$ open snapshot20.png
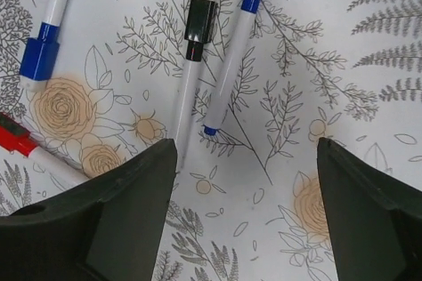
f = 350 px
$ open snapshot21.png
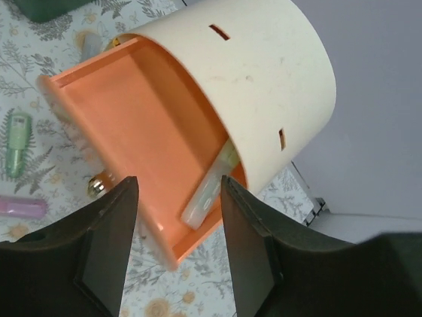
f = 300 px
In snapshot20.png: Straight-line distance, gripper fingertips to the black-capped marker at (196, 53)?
0.066 m.
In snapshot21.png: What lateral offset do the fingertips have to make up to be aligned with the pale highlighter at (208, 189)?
0.027 m to the right.
